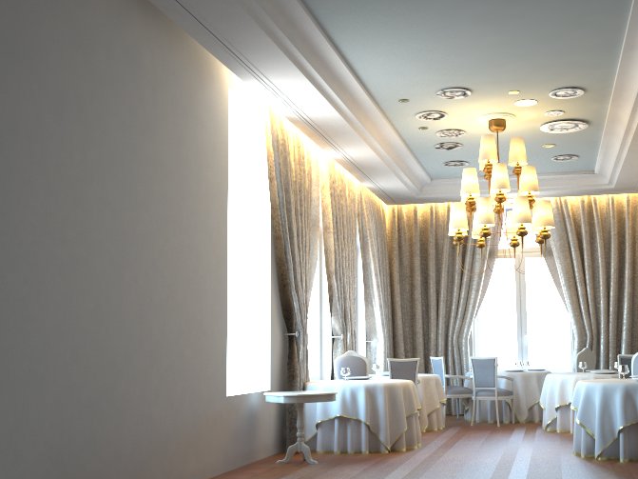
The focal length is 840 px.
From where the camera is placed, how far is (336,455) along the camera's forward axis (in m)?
9.86

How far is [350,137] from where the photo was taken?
11.3 m

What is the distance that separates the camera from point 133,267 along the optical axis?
700cm

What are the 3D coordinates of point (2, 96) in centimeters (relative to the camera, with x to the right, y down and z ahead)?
(-198, -89, 548)

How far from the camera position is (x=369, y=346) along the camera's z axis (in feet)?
49.9

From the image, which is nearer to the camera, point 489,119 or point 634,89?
point 634,89

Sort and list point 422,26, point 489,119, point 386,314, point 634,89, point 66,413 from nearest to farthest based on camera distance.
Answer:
point 66,413 < point 422,26 < point 634,89 < point 489,119 < point 386,314

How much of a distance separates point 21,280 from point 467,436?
305 inches

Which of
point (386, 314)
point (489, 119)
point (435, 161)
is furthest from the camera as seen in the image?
point (386, 314)

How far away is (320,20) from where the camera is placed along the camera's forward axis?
26.4ft

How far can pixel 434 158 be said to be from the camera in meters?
13.7

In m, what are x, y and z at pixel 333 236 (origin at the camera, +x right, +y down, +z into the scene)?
(0.22, -0.04, 12.74)

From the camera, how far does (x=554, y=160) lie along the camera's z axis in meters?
13.7

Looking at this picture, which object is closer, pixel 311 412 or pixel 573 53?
pixel 573 53

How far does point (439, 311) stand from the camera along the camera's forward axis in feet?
52.2

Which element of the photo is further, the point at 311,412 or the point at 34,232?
the point at 311,412

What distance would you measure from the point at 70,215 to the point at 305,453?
14.2ft

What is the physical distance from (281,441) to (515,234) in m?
4.20

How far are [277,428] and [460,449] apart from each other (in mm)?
2269

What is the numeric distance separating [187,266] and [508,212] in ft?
17.4

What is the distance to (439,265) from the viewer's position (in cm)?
1632

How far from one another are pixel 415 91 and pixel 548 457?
179 inches

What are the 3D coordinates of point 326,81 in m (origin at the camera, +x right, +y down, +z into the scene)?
(0.09, -1.72, 9.27)
